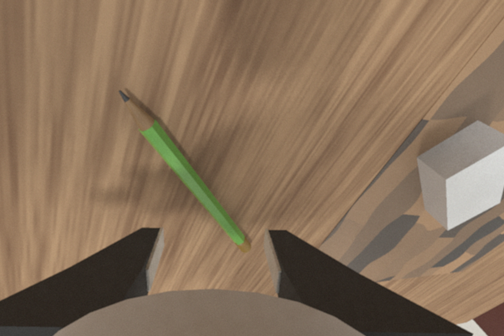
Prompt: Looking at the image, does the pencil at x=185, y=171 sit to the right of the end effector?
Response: no

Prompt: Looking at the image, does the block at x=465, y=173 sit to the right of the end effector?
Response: yes

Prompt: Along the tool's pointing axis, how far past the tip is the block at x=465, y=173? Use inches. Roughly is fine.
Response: About 2 inches along the axis.

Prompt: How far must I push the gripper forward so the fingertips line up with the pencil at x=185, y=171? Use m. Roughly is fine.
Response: I'd say 0.02 metres.

